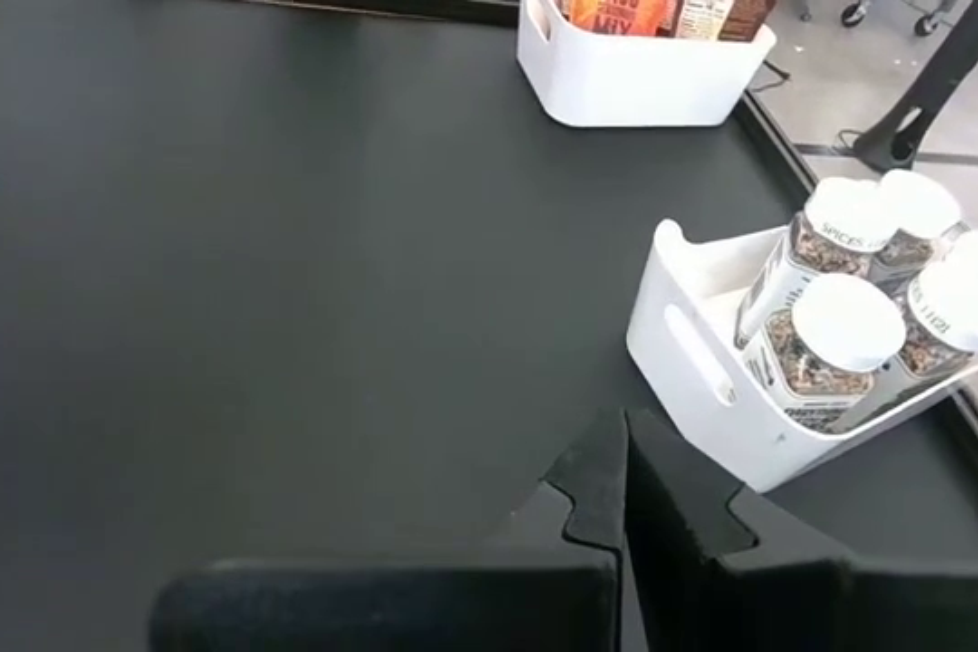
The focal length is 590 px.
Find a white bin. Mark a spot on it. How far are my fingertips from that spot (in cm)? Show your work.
Where the fingertips would meet: pixel (627, 429), depth ≈ 10.9 cm
White bin: pixel (611, 80), depth ≈ 45.9 cm
Forward = object depth − fingertip depth = 45.9 − 10.9 = 35.0 cm
Right of the fingertips ≈ 2.2 cm
Down from the fingertips ≈ -21.3 cm
Straight-line distance = √(forward² + right² + down²) = √(35.0² + 2.2² + (-21.3)²) = 41.0 cm
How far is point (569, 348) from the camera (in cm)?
34.5
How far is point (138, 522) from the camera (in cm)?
23.8
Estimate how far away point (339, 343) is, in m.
0.311
